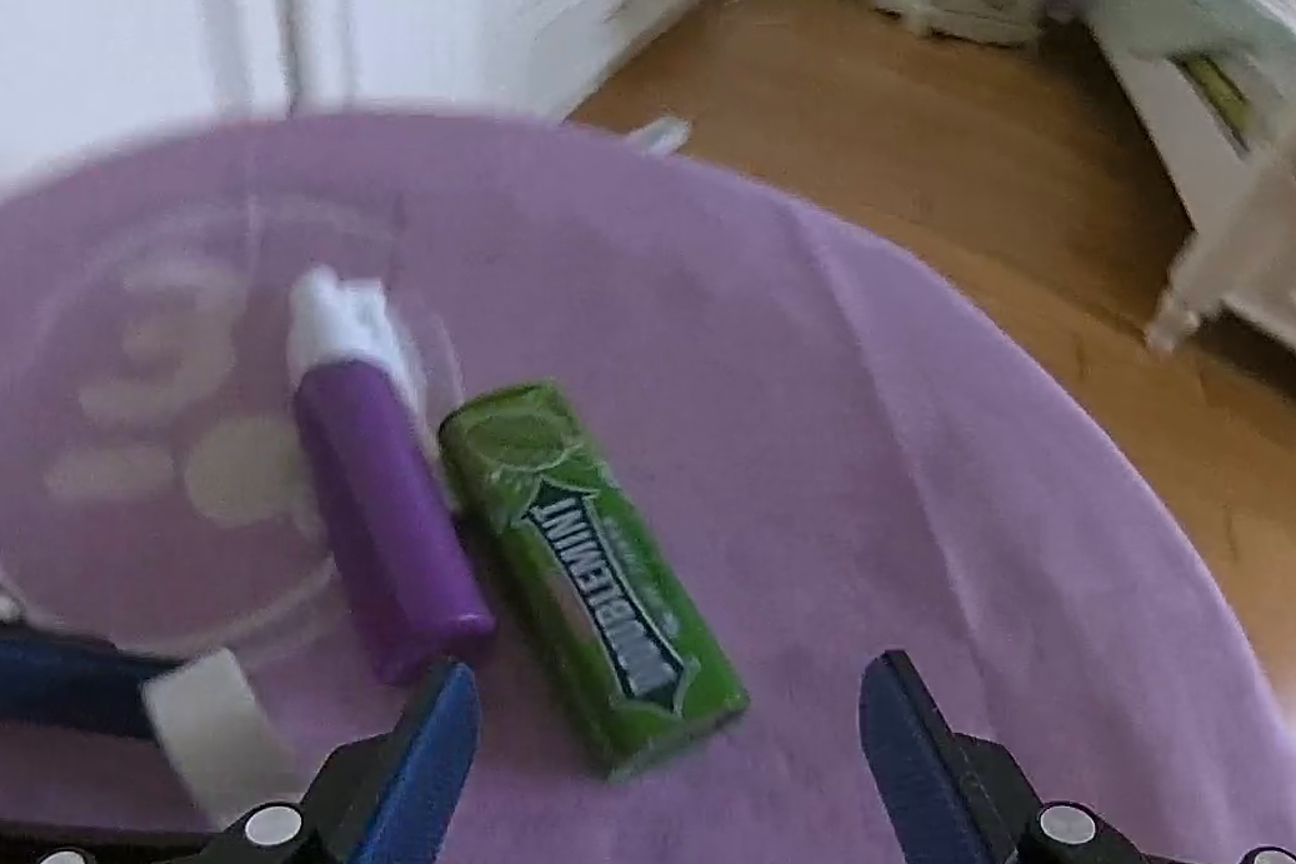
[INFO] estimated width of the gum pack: 3.2 centimeters
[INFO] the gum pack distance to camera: 15.4 centimeters
